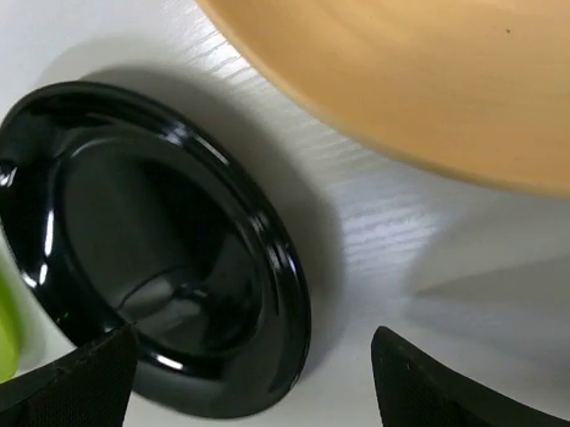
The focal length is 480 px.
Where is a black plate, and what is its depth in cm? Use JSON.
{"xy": [134, 223], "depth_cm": 18.8}
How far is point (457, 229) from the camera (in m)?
0.137
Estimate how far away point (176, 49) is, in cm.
14.8
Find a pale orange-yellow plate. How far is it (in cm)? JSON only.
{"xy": [509, 87], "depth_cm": 10.6}
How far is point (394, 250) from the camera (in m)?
0.150
